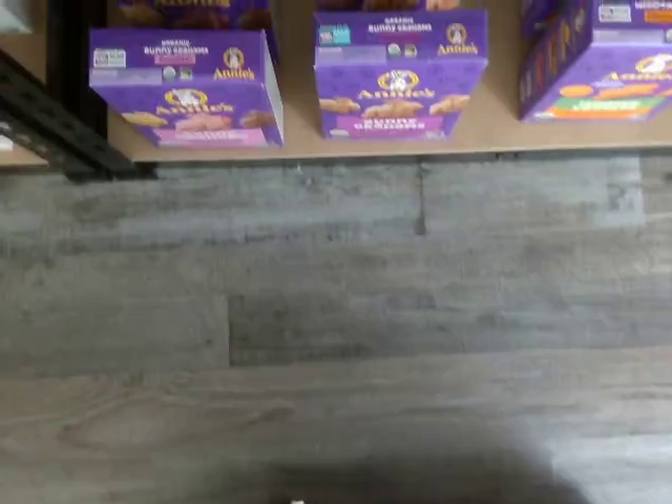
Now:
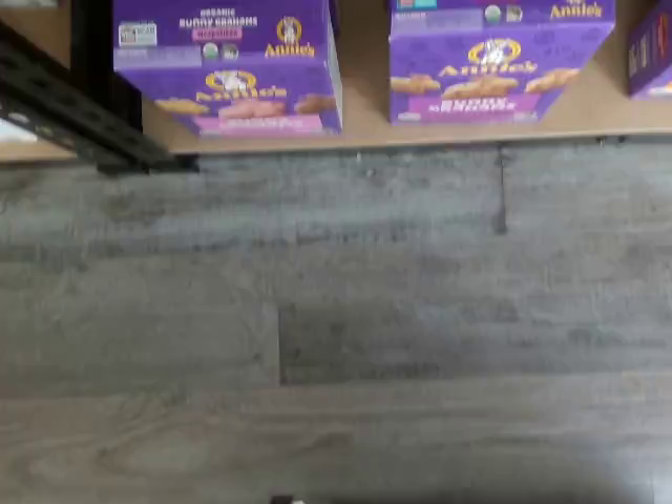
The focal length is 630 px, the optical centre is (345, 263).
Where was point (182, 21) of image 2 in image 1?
[146, 49]
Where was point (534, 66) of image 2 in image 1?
[433, 93]
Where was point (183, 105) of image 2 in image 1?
[145, 118]
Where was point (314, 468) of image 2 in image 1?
[258, 439]
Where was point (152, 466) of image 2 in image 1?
[112, 441]
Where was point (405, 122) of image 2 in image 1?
[337, 137]
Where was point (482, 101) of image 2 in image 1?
[396, 120]
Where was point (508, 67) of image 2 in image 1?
[412, 93]
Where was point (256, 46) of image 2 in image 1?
[207, 70]
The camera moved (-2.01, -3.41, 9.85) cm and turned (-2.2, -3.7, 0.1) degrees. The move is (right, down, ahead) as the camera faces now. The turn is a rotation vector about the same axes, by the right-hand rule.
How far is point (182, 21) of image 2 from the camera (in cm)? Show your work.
Same point in image 1: (146, 49)
Lens distortion: small
With the camera's turn undone = (146, 49) rotated by (2.2, 3.7, -0.1) degrees = (187, 26)
Shift in x = 187 - 182 = 5 px, too small to triangulate
Estimated depth ≈ 40.2 cm
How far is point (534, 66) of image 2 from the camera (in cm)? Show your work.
Same point in image 1: (433, 93)
Lens distortion: small
With the camera's turn undone = (433, 93) rotated by (2.2, 3.7, -0.1) degrees = (476, 64)
Shift in x = 476 - 534 = -58 px
Pixels from centre = 476 - 345 = 131 px
Depth = (focal length * move right - pixels from centre * move ahead) / shift = (630 * (-2.01) - 131 * 9.85) / (-58) = (-1266.3 - 1290.35) / (-58) = -2556.65 / (-58) = 44.1 cm
